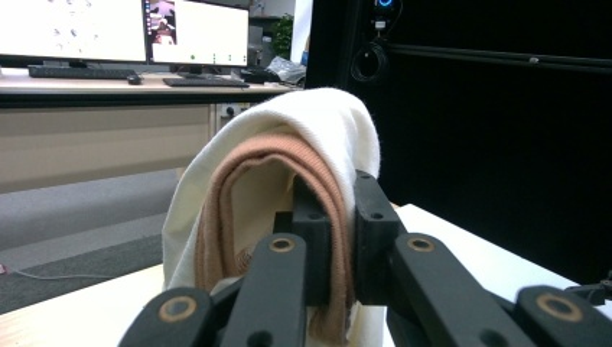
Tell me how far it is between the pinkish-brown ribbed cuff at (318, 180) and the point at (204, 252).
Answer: 0.05 meters.
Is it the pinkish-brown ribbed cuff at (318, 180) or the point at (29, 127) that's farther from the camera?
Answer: The point at (29, 127).
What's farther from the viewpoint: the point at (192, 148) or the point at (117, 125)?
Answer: The point at (192, 148).
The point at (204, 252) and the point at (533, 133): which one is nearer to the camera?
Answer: The point at (204, 252).
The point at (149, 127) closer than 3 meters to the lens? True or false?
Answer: True.
